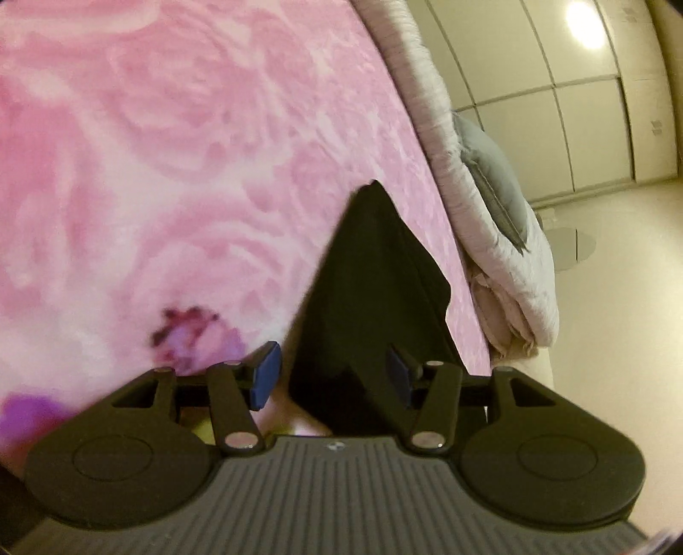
I need to know if pixel [245, 509] is closer than 2 centimeters to the camera.
[A] Yes
[B] No
B
Please report the distance between the lens and pixel [511, 147].
[A] 195.0 centimeters
[B] 378.3 centimeters
[C] 733.9 centimeters
[D] 1423.6 centimeters
A
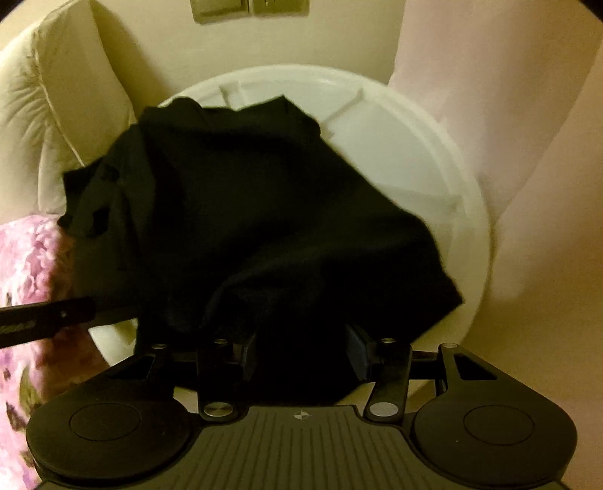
I need to know if pixel [190, 331] is closer than 35 centimeters to the camera.
[A] Yes
[B] No
A
Please report the distance between the lens and pixel [355, 434].
[A] 4.9 centimeters
[B] 2.7 centimeters
A
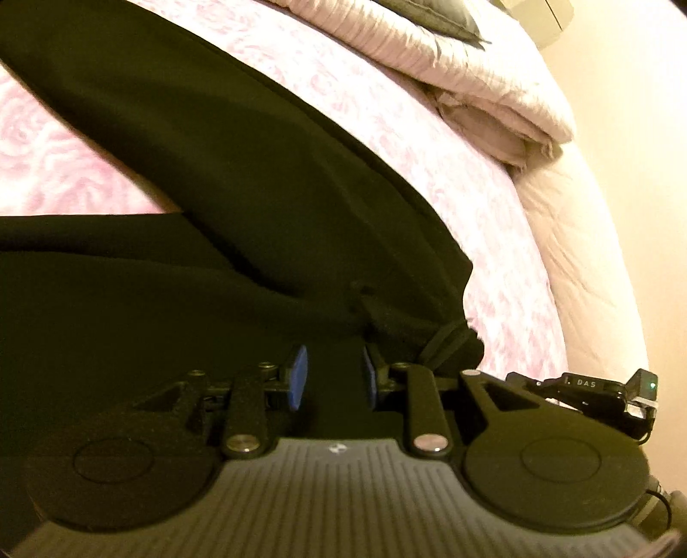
I need to know if pixel [250, 44] is closer than 10 centimeters to the camera.
[A] No
[B] Yes
A
Please report the distance between the lens and pixel [333, 46].
[A] 176.3 centimeters
[B] 75.4 centimeters
[C] 115.3 centimeters
[D] 49.4 centimeters
D
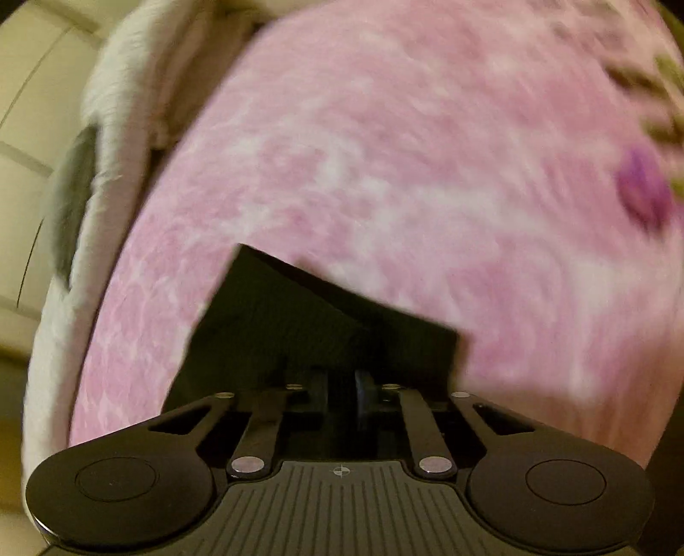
I need to know if pixel [440, 252] is closer than 9 centimeters to the camera.
[A] No
[B] Yes
A
Please report the distance between the lens and pixel [370, 75].
[A] 30.6 centimeters
[B] 80.4 centimeters
[C] 49.6 centimeters
[D] 18.9 centimeters
A
